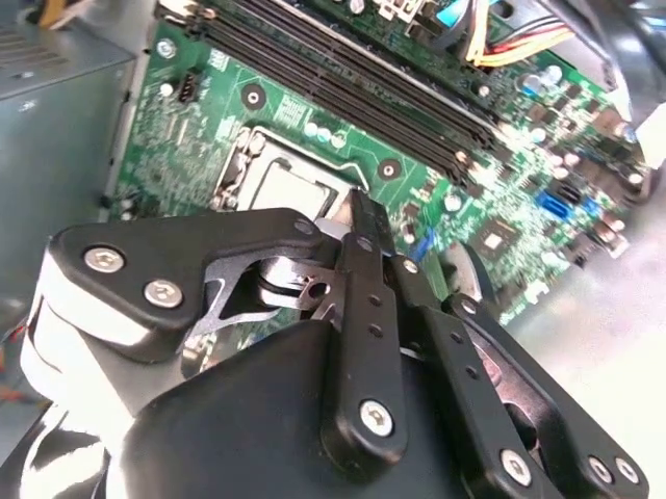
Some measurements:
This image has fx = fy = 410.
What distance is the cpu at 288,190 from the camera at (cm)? 21.6
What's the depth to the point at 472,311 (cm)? 12.2
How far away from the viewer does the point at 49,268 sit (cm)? 7.0
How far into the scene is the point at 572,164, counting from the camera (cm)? 19.4
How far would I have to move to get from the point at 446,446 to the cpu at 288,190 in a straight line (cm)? 16.2
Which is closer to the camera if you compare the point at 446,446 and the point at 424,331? point at 446,446
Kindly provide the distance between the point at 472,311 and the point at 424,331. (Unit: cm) 3.0
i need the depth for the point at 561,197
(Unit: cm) 20.6
